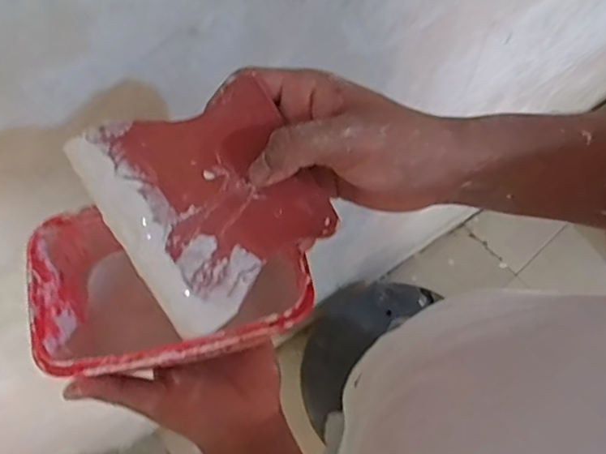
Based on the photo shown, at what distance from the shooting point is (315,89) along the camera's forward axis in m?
0.296

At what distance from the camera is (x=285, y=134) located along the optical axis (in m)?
0.281

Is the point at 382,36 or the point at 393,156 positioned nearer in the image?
the point at 393,156

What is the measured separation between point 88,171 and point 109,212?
0.024 meters

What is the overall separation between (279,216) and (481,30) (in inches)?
18.19

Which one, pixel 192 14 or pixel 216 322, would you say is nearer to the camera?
pixel 216 322

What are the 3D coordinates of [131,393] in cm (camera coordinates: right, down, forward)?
(-10.6, 10.3, 35.0)

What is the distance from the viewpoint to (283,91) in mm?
302

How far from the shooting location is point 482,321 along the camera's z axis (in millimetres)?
400

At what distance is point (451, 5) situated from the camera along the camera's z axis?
565 millimetres

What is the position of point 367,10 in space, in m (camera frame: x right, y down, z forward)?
(0.055, -0.187, 0.482)

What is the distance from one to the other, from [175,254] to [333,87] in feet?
0.404

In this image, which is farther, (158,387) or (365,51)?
(365,51)

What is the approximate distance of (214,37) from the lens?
0.387m

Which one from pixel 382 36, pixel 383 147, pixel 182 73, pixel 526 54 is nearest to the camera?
pixel 383 147

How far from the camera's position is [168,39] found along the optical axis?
1.209 ft

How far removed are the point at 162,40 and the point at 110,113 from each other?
0.072 meters

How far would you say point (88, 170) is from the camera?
0.298m

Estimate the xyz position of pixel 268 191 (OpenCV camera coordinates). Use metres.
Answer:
(-0.019, -0.019, 0.308)

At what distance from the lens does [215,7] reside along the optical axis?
36.6 cm

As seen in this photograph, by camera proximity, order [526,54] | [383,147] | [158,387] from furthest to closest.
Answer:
1. [526,54]
2. [158,387]
3. [383,147]

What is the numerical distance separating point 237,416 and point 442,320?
173 millimetres

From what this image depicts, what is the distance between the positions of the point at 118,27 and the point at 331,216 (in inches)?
6.74
